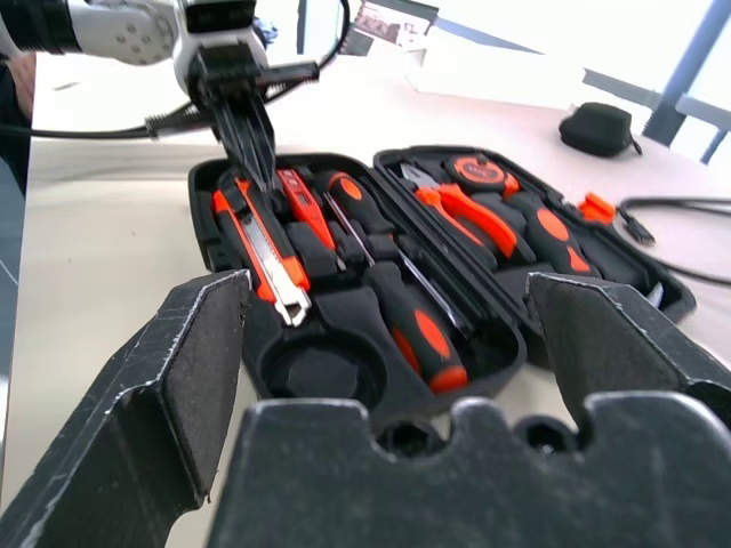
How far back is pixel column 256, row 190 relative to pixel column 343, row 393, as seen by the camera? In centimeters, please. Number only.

10

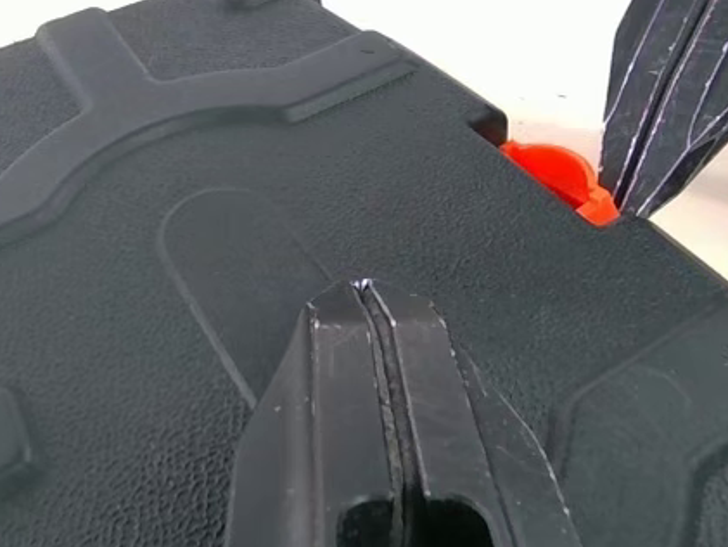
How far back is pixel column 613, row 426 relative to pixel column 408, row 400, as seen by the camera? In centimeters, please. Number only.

4

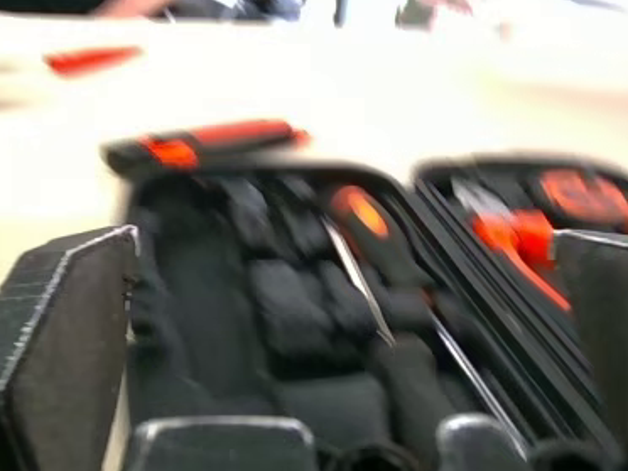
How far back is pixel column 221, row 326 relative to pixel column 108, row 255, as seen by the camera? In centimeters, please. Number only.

17

